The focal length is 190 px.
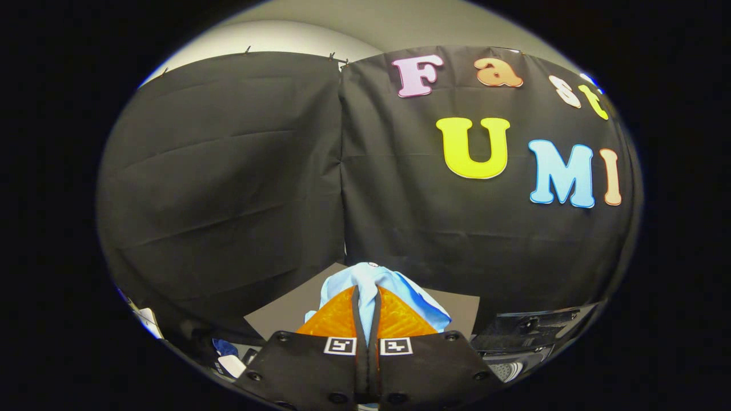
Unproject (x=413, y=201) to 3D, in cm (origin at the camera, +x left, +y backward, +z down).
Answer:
(-19.0, -82.9, -6.3)

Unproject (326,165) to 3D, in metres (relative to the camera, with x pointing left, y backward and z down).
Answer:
(0.213, -0.845, -0.263)

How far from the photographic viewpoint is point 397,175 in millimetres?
827

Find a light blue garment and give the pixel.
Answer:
(373, 285)

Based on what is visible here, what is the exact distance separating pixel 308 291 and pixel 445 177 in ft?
2.320

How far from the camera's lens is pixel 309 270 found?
0.863 metres

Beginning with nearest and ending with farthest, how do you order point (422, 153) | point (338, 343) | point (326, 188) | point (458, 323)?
point (338, 343) → point (458, 323) → point (422, 153) → point (326, 188)

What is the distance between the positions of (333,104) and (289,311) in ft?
3.374

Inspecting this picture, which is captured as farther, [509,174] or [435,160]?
[435,160]

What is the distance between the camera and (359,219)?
931 millimetres

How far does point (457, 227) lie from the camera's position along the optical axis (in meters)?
0.760

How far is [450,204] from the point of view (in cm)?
75.9

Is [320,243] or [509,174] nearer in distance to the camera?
[509,174]

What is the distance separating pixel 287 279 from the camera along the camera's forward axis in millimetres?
792

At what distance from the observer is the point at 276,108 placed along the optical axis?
2.082 ft

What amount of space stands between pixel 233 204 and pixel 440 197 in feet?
2.848

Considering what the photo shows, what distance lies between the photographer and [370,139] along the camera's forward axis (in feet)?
2.712

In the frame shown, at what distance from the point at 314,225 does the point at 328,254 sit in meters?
0.199
